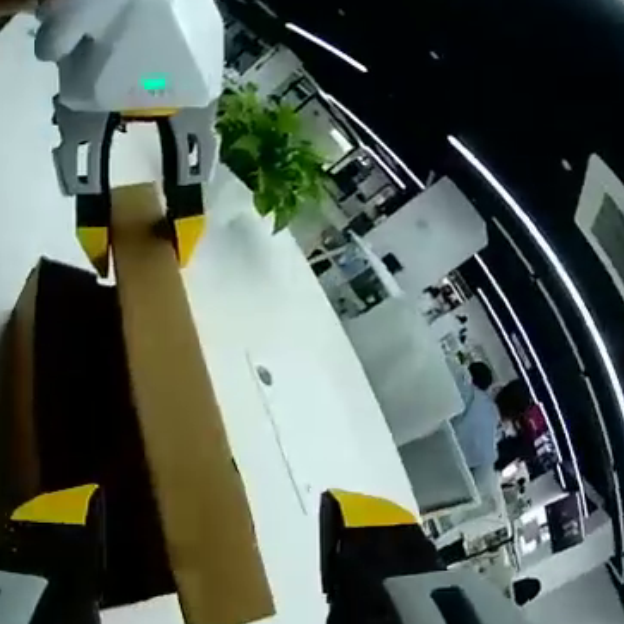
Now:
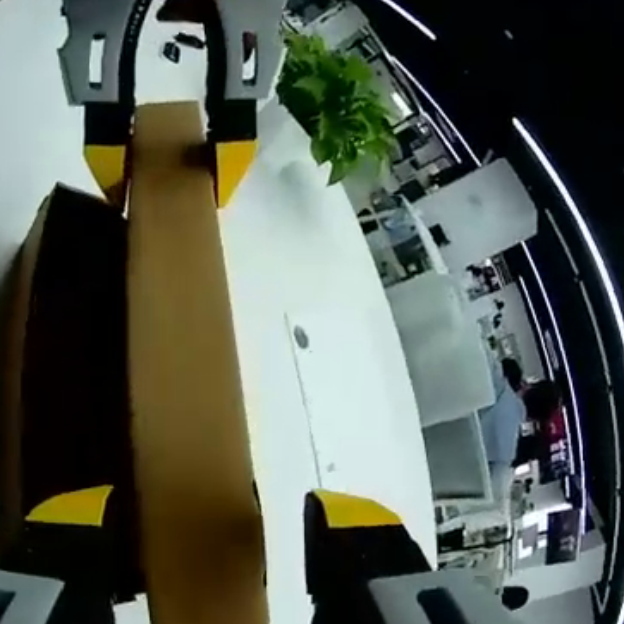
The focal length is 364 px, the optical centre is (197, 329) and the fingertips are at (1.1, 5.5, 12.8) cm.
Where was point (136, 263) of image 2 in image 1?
[128, 317]
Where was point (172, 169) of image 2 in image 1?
[144, 241]
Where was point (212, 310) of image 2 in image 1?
[190, 352]
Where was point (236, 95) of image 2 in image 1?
[186, 182]
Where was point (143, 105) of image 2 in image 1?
[115, 188]
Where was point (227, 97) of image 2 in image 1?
[179, 183]
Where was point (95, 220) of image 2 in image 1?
[79, 287]
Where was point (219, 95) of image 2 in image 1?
[173, 182]
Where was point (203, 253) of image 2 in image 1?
[176, 305]
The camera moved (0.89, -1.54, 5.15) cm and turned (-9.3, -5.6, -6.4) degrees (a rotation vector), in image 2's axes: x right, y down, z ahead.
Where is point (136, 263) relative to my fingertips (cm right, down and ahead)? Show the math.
Match in image 1: (128, 317)
Lens distortion: small
Without the rotation = (128, 317) rotated by (9.3, 5.6, 6.4) degrees = (168, 252)
Disparity in x = 168 - 136 = 32 px
Pixels from centre = 168 - 197 = -29 px
Depth = (focal length * move right - pixels from centre * move ahead) / disparity = (364 * 0.89 - (-29) * 5.15) / 32 = (323.96 - (-149.35)) / 32 = 473.31 / 32 = 14.8 cm
Right of the camera = (x - centre x) * depth / focal length = (136 - 197) * 14.8 / 364 = -2.5 cm
Down from the camera = (y - centre y) * depth / focal length = (263 - 329) * 14.8 / 364 = -2.7 cm
From the fingertips = (right, down, depth) - fingertips = (-2.5, -2.7, 14.8) - (1.1, 5.5, 12.8) = (-3.6, -8.2, 2.0) cm
Would the fingertips close on that exact spot? no
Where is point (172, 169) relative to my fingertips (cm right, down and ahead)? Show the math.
Match in image 1: (144, 241)
Lens distortion: small
Without the rotation = (144, 241) rotated by (9.3, 5.6, 6.4) degrees = (192, 173)
Disparity in x = 192 - 172 = 20 px
Pixels from centre = 192 - 197 = -5 px
Depth = (focal length * move right - pixels from centre * move ahead) / disparity = (364 * 0.89 - (-5) * 5.15) / 20 = (323.96 - (-25.75)) / 20 = 349.71 / 20 = 17.5 cm
Right of the camera: about -1.3 cm
Down from the camera: about -8.3 cm
From the fingertips = (right, down, depth) - fingertips = (-1.3, -8.3, 17.5) - (1.1, 5.5, 12.8) = (-2.4, -13.8, 4.7) cm
Would the fingertips close on that exact spot? no
